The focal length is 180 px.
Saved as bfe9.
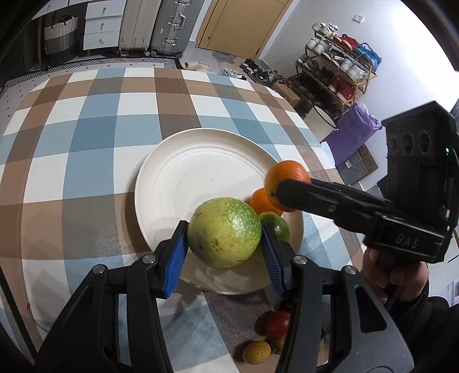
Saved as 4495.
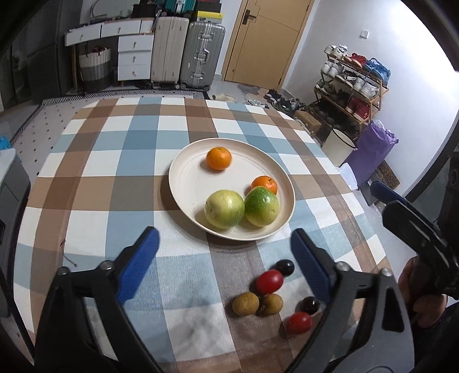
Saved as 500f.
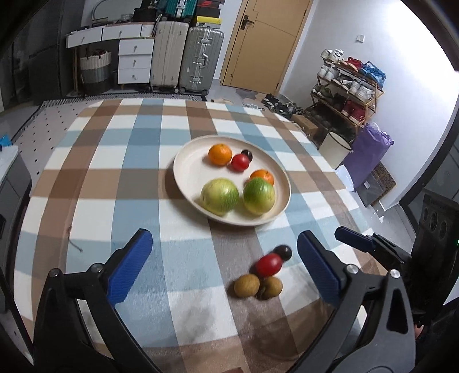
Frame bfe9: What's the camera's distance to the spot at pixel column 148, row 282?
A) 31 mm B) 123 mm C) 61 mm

C)

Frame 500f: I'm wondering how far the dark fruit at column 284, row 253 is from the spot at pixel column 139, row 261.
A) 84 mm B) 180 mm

B)

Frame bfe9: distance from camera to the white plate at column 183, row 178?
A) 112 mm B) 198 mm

B)

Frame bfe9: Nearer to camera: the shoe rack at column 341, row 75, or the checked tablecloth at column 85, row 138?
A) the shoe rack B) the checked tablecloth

B)

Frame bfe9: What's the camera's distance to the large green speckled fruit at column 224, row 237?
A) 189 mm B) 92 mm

B)

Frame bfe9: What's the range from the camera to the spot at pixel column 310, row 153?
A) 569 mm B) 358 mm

B)

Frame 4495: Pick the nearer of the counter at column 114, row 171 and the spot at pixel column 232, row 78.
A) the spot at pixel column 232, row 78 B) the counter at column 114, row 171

B)

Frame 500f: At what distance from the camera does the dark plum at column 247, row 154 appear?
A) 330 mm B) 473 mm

A)

